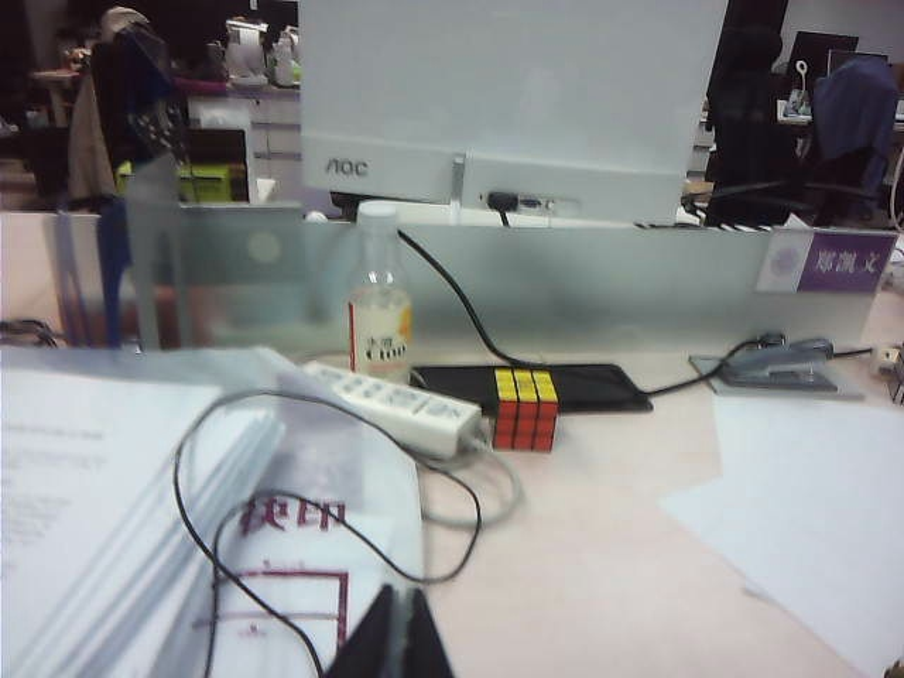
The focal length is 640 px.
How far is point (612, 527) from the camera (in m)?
0.530
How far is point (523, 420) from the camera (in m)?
0.603
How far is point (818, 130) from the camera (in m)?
3.368
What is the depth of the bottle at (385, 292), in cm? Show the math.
Actual span ≈ 5.4 cm
Endpoints: (352, 292), (406, 292)
Span in the image = 406 - 352 = 54 px
Distance from the camera = focal length × actual span / span in the image = 640 × 5.4 / 54 = 64.0 cm
